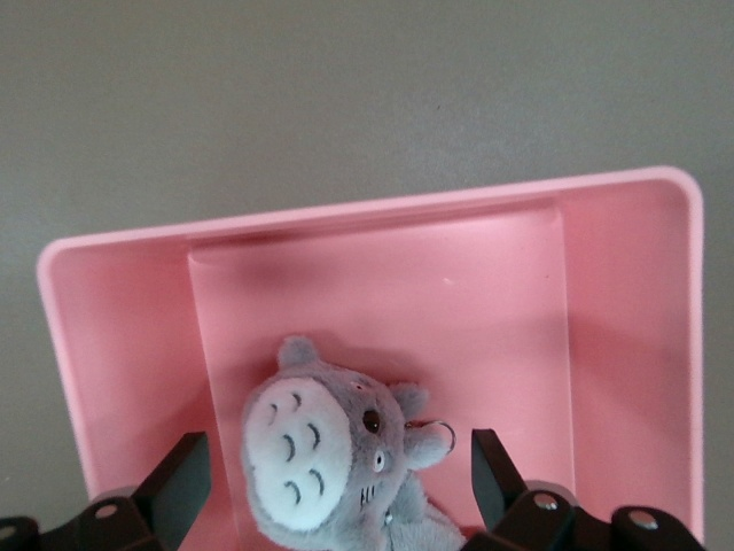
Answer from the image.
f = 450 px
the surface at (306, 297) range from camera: 0.260 meters.
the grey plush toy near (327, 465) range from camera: 0.200 meters.
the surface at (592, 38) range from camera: 0.229 meters.
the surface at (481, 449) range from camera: 0.133 meters.
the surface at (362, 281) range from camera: 0.256 meters.
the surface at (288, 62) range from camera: 0.240 meters.
